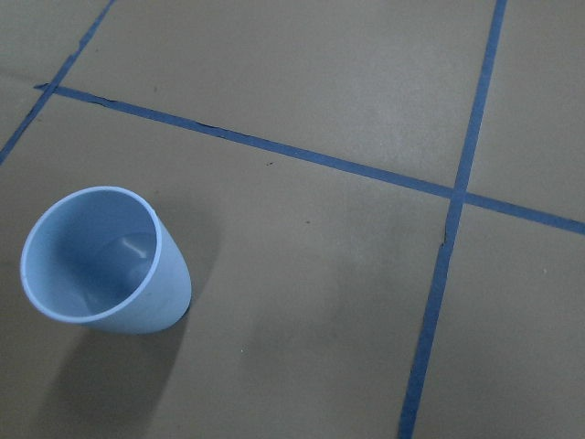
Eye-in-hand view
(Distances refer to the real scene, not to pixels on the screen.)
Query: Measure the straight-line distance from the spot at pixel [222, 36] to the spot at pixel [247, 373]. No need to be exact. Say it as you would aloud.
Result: three hundred twenty-eight millimetres
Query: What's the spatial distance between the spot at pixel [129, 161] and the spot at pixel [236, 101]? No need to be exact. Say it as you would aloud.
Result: one hundred eleven millimetres
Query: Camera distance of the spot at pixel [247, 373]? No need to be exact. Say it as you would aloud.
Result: two hundred ninety-eight millimetres
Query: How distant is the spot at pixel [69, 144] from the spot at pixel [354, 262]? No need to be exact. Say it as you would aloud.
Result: two hundred seventy-nine millimetres
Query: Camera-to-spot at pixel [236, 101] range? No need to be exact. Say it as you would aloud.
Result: three hundred ninety-six millimetres
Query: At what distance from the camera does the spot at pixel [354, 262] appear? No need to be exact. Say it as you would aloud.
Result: three hundred twenty-six millimetres
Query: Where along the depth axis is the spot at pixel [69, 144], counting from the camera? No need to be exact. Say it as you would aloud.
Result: three hundred eighty-seven millimetres
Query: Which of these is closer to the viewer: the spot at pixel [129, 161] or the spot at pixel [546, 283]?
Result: the spot at pixel [546, 283]
